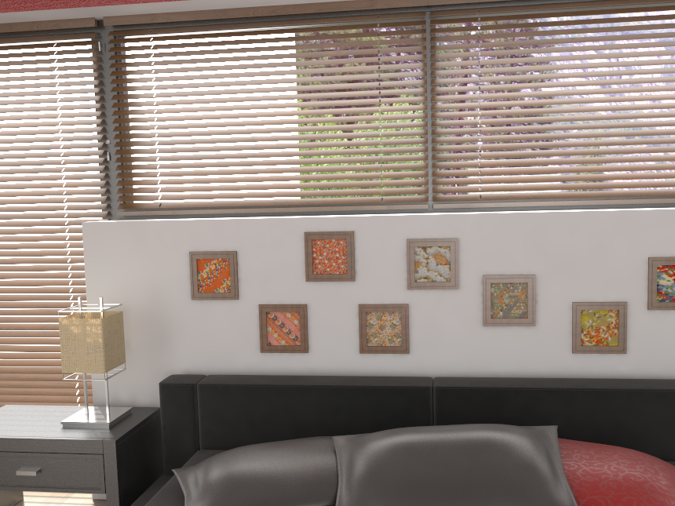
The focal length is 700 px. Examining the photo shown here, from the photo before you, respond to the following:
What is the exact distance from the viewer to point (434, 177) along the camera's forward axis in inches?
119

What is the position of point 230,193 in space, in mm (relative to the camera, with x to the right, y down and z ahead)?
(-480, -267, 3134)

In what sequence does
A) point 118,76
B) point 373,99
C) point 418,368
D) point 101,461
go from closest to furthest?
point 101,461, point 418,368, point 373,99, point 118,76

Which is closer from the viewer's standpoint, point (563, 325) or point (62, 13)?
point (563, 325)

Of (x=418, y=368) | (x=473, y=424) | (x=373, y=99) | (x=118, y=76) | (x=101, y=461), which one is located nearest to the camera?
(x=473, y=424)

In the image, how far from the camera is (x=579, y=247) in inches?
104

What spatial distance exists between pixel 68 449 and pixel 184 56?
1.74 meters

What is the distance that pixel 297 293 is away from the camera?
2825mm

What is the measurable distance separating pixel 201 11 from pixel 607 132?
5.92 feet

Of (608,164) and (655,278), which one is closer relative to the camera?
(655,278)

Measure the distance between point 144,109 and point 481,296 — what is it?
5.62 feet

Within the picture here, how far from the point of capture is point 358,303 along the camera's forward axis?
9.15 ft

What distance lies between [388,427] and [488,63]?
1.53 m

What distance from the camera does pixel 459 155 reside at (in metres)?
2.95

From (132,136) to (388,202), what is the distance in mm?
1194

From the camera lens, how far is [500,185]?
2.95 metres

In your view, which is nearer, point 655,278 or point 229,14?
point 655,278

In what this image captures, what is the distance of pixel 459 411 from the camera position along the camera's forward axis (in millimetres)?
2572

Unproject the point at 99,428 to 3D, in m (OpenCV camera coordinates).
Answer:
(-0.91, 0.67, 2.66)

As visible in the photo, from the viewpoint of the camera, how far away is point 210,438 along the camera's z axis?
8.97 ft

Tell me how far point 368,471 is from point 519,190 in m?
1.42

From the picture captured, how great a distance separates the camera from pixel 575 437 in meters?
2.51

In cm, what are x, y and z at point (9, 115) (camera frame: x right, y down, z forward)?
(-152, -64, 327)
